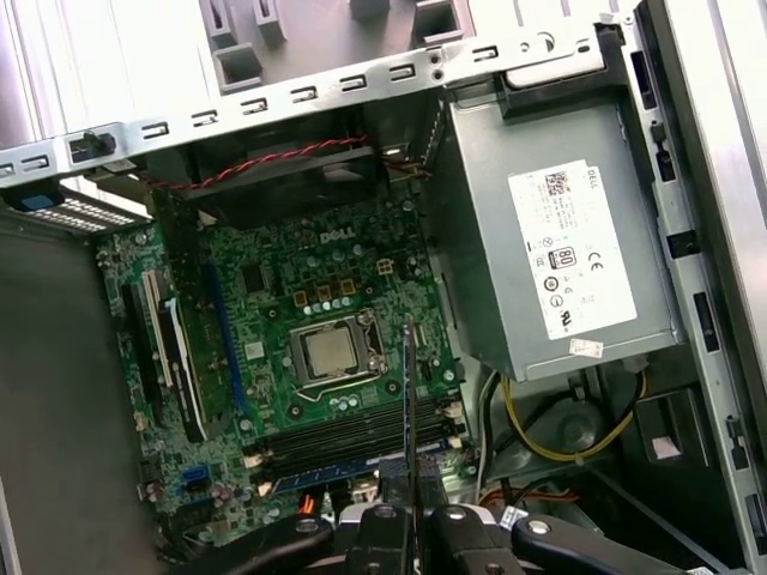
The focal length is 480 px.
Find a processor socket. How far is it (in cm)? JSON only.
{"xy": [337, 352], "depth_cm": 35.2}
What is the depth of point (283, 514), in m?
0.350
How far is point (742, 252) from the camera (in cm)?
20.2
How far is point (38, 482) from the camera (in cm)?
25.7
